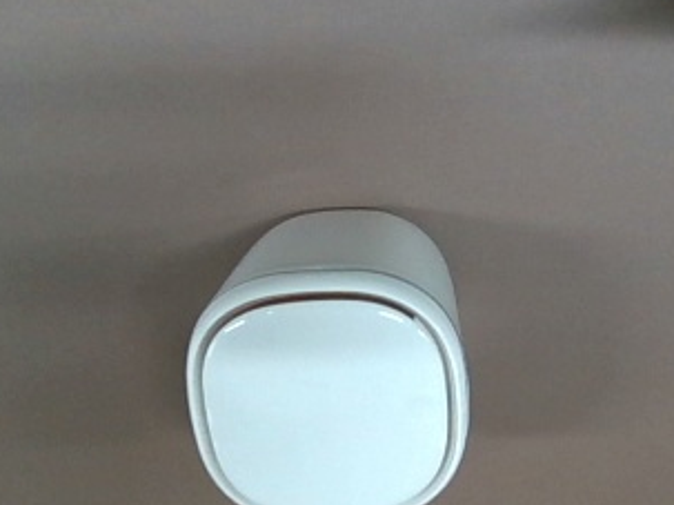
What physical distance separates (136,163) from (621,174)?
0.906ft

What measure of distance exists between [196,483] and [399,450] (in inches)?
8.42

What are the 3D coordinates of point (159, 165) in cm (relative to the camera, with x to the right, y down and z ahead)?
(-10.0, -4.9, 50.3)

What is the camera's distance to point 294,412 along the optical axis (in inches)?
16.06

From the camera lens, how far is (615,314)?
1.653 ft

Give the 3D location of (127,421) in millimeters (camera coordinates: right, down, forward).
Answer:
(-133, 109, 564)

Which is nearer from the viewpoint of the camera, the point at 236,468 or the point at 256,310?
the point at 256,310

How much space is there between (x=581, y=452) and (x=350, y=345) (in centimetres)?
22.8

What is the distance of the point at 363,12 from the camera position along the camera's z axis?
46.1 centimetres

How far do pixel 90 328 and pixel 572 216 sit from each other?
0.986 ft

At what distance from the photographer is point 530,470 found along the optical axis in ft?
1.795

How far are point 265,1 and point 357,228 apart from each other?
130 millimetres

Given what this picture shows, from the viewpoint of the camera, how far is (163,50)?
0.480 meters

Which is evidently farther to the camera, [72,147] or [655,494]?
[655,494]

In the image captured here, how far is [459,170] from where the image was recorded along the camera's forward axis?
0.484 metres

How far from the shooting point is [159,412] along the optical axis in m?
0.559

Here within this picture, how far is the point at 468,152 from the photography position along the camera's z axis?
1.575 feet

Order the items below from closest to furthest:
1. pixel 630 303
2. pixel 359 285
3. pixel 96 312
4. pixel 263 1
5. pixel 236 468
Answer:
pixel 359 285 → pixel 236 468 → pixel 263 1 → pixel 630 303 → pixel 96 312

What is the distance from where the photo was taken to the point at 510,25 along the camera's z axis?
45.4 cm

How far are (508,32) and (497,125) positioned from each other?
5.1 cm

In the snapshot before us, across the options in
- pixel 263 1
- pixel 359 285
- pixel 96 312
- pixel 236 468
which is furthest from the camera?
pixel 96 312

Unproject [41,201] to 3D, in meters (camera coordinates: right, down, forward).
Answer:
(-0.171, -0.029, 0.518)

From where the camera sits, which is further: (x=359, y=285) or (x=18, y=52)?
(x=18, y=52)
